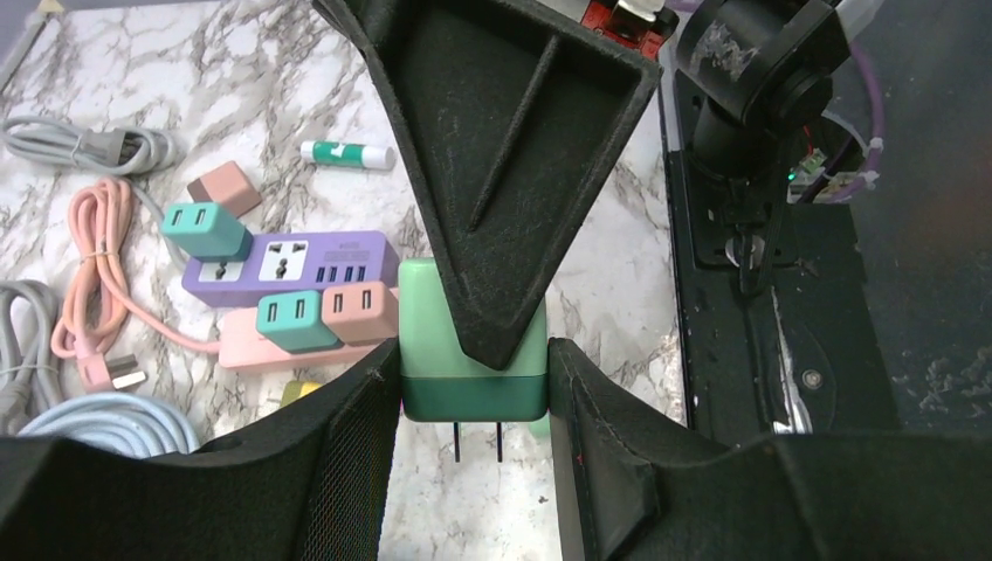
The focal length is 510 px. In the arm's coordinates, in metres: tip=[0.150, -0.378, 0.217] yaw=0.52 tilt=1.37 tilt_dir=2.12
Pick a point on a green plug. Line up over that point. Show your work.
Green plug: at (474, 392)
Where the gripper would land: (475, 349)
Error right in the image ≈ 0.000 m
Error up in the image ≈ -0.015 m
Image right, in the arm's axes = (cos(yaw), sin(yaw)) = (cos(0.52), sin(0.52)) = (0.868, 0.497)
Image up, in the arm's axes = (-sin(yaw), cos(yaw)) = (-0.497, 0.868)
Move = error right × image right + error up × image up = 0.000 × (0.868, 0.497) + (-0.015) × (-0.497, 0.868) = (0.007, -0.013) m
Target = tip + move = (0.150, -0.378) + (0.007, -0.013) = (0.157, -0.391) m
Distance to move = √(0.007² + (-0.013)²) = 0.015 m
Lined up before moving (within 0.02 m)? 0.015 < 0.02, so yes
